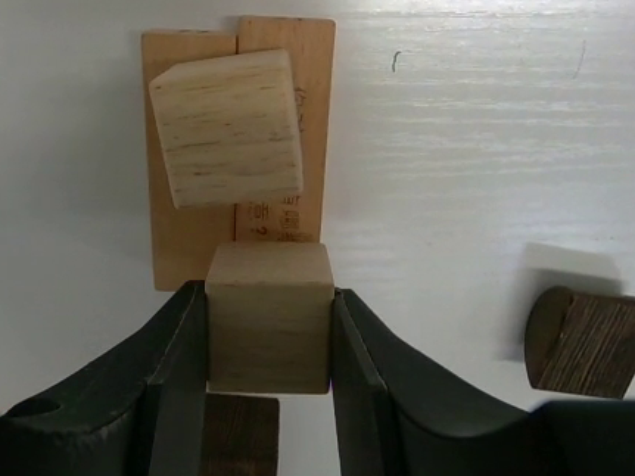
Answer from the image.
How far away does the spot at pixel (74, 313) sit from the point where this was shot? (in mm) 189 mm.
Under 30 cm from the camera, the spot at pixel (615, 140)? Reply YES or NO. YES.
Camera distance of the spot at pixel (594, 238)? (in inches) About 7 in.
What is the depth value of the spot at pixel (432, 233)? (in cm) That's 18 cm.
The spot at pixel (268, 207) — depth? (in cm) Close to 16 cm.
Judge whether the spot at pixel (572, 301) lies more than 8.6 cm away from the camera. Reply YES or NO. YES.
